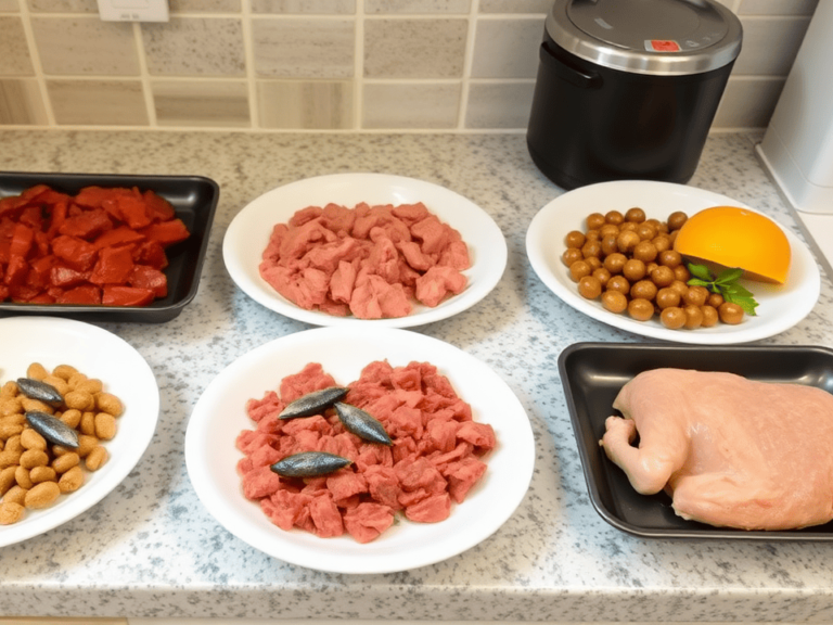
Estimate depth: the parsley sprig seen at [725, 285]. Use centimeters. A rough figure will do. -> Estimated at 78 cm.
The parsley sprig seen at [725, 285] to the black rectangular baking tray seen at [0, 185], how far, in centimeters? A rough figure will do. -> 64 cm
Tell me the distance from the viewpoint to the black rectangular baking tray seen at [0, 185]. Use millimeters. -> Close to 906 mm.
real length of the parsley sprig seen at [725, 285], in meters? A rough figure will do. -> I'd say 0.06 m.
